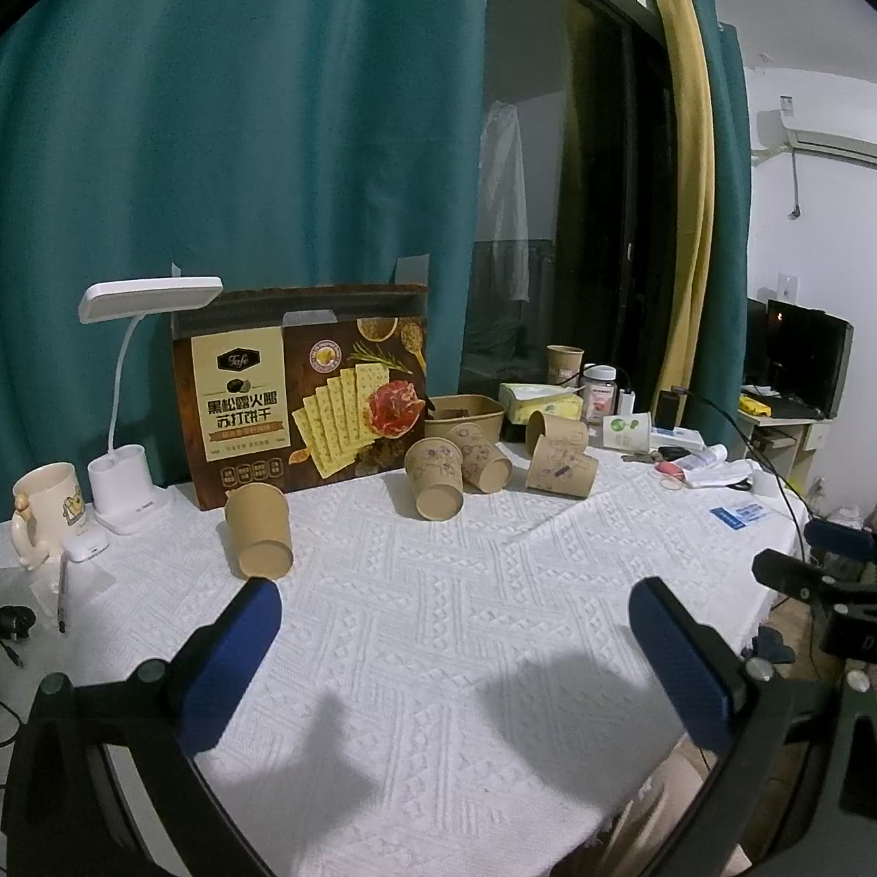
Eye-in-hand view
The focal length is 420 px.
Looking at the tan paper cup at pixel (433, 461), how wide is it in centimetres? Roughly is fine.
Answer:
About 6 cm.
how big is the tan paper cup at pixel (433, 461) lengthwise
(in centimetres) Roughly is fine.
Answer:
About 10 cm.
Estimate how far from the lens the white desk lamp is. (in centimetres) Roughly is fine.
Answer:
About 41 cm.
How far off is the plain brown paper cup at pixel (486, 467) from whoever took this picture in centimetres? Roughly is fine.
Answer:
About 52 cm.
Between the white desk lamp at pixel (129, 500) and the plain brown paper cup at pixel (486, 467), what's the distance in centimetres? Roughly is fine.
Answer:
About 47 cm.
